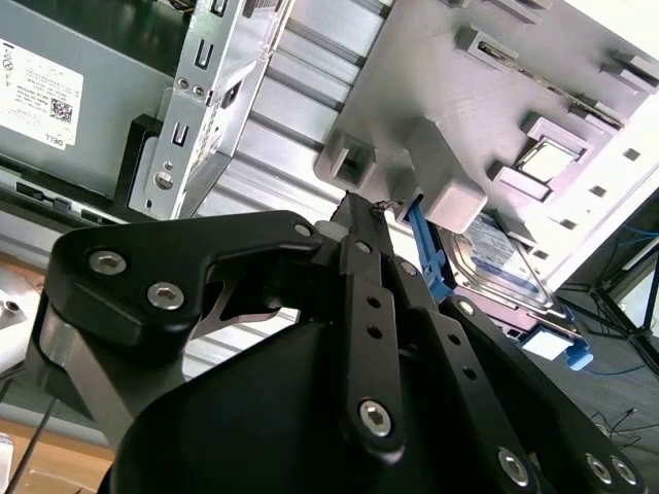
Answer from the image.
[request] Does pixel (144, 241) lie beyond 1.8 inches of the camera?
A) Yes
B) No
[reply] A
[request] How far back from the lens is pixel (562, 452)?
A) 1.3 inches
B) 3.2 inches
C) 2.0 inches
D) 5.0 inches
[reply] B
[request] Could you estimate how far pixel (541, 466) is from the camera?
A) 3.3 inches
B) 5.5 inches
[reply] A
[request] What depth does the camera see pixel (546, 91) at?
A) 59.5 inches
B) 27.6 inches
C) 128.1 inches
D) 12.8 inches
[reply] D
[request] From this vantage point, how far off is pixel (191, 143)?
A) 14.8 inches
B) 29.7 inches
C) 59.5 inches
D) 7.4 inches
[reply] D
[request] Could you estimate how far pixel (151, 35) is from the camera?
A) 10.9 inches
B) 15.4 inches
[reply] A
